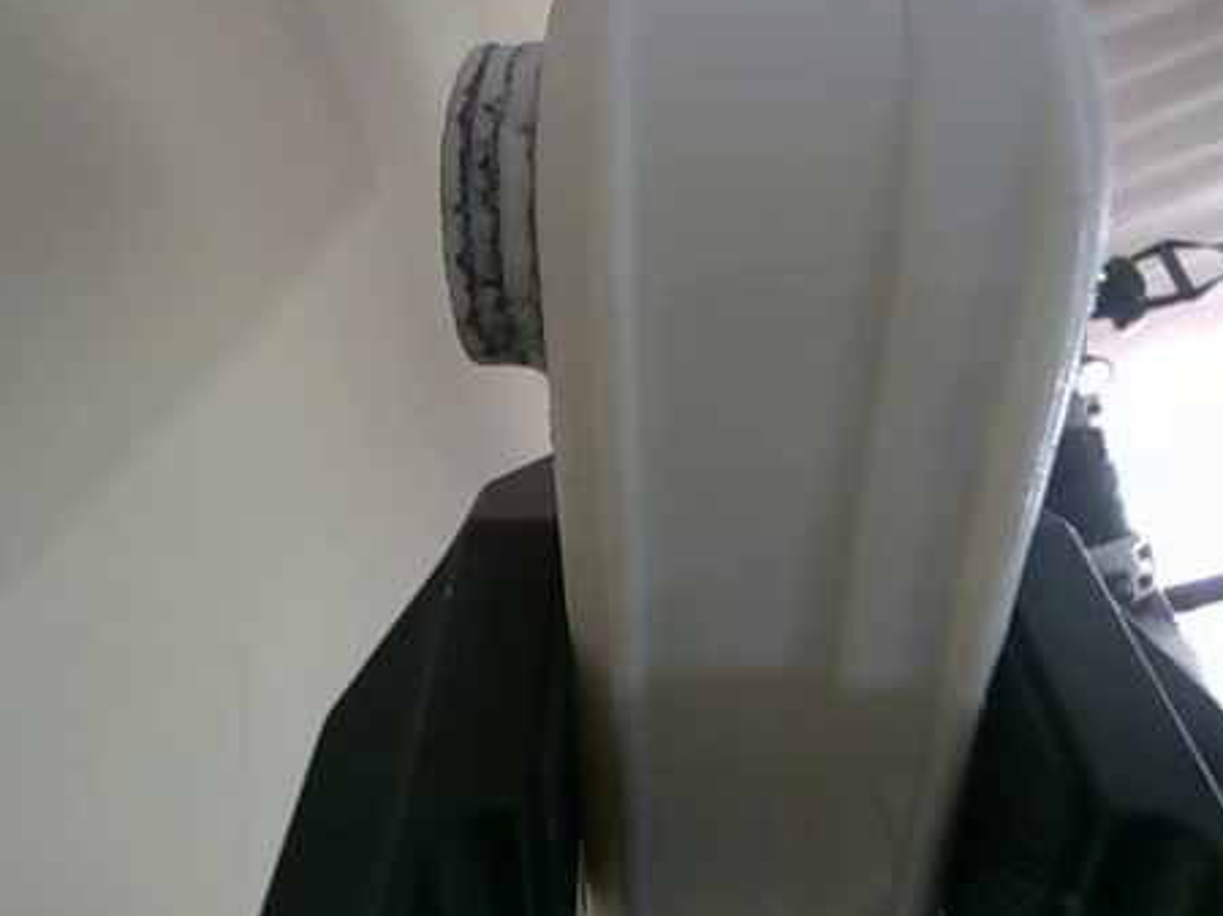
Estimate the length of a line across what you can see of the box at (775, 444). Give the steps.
True size ≈ 2.6 cm
Endpoints: (553, 434), (1053, 458)
Size in pixels = sqrt((1053 - 553)^2 + (458 - 434)^2) = 501 px
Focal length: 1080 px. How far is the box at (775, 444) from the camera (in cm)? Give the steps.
Depth = focal length * true size / size in pixels = 1080 * 2.6 / 501 = 5.6 cm
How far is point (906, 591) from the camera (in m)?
0.057
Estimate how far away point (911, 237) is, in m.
0.053
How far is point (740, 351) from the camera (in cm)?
5.4
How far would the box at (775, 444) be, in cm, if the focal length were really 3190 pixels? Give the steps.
Depth = focal length * true size / size in pixels = 3190 * 2.6 / 501 = 16.6 cm
